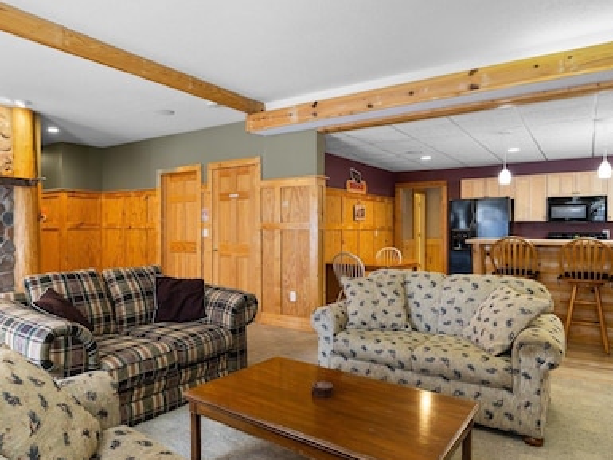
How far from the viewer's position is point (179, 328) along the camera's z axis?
10.3ft

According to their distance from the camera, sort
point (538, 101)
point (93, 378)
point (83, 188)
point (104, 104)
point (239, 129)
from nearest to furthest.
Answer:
1. point (93, 378)
2. point (538, 101)
3. point (104, 104)
4. point (239, 129)
5. point (83, 188)

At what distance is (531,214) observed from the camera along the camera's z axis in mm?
8001

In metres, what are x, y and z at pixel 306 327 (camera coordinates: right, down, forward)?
(-0.03, 1.15, 5.27)

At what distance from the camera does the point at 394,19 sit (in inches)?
126

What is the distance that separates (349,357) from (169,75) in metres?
2.86

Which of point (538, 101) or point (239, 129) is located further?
point (239, 129)

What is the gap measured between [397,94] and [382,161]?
12.4 ft

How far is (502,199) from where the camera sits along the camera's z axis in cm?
811

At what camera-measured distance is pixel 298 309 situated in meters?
5.37

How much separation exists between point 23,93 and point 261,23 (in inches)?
114

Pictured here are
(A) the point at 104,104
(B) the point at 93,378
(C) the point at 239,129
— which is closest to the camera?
(B) the point at 93,378

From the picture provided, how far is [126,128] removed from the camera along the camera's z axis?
19.6ft

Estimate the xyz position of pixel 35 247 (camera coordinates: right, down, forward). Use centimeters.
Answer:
(-315, 20, 488)

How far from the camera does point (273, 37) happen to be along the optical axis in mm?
3398

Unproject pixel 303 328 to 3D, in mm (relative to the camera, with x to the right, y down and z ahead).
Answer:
(-63, 1172, 5270)

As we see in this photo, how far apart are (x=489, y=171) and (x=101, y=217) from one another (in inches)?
278

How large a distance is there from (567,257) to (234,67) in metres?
3.81

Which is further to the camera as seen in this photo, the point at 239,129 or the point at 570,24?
the point at 239,129

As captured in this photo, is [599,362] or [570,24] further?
[599,362]

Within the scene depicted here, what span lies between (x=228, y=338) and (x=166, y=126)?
3.76m

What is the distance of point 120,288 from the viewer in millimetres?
3277

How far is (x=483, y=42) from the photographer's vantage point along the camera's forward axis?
364 centimetres
